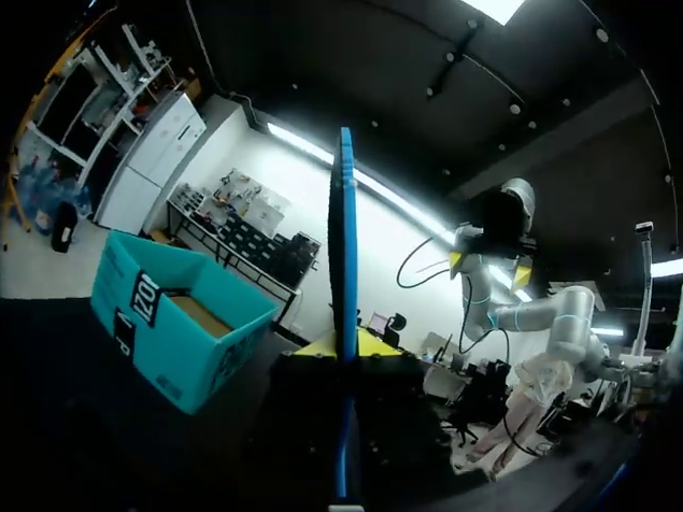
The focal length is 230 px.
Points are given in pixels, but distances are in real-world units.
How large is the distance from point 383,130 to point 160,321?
135.97 inches

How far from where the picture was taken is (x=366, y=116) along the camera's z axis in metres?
2.85

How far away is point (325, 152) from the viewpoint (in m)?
2.87

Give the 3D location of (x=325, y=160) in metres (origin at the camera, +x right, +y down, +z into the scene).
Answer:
(-0.233, -1.355, 3.031)

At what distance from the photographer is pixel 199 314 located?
54.7 cm

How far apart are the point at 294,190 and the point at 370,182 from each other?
3.646ft

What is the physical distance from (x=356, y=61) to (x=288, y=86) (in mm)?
1419

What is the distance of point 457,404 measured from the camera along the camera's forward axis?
78.43 inches

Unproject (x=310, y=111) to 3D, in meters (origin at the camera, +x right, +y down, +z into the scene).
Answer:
(-0.498, -2.261, 3.012)

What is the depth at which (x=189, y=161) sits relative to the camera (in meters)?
2.46

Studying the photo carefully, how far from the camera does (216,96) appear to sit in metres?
2.67

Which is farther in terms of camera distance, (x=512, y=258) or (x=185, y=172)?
(x=185, y=172)

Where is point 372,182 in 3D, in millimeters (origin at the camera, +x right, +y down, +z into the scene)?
(425, -1005, 2965)

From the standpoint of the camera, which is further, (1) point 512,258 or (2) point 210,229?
(2) point 210,229

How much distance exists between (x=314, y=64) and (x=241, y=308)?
3205mm

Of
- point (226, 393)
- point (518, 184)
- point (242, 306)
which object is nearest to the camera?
point (226, 393)

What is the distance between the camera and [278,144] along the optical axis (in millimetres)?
3289

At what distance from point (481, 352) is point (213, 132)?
553.4 cm

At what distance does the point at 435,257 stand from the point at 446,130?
185.7 cm

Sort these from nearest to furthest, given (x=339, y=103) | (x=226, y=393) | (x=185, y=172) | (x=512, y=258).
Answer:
(x=512, y=258) → (x=226, y=393) → (x=185, y=172) → (x=339, y=103)

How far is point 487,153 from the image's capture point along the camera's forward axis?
7.170 feet

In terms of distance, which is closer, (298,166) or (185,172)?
(185,172)

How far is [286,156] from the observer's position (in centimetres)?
326.1
